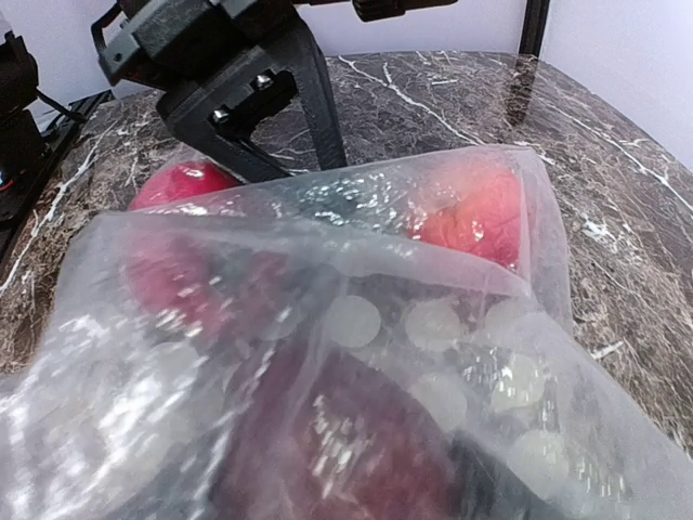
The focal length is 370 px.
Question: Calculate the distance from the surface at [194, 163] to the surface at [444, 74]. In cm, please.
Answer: 38.8

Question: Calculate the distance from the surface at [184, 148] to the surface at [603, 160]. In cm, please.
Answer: 40.1

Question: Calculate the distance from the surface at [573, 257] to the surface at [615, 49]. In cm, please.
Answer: 42.3

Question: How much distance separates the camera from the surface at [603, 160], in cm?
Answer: 29.0

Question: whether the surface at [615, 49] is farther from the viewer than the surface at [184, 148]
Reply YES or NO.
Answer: YES

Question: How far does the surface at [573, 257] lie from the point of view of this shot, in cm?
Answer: 21.0

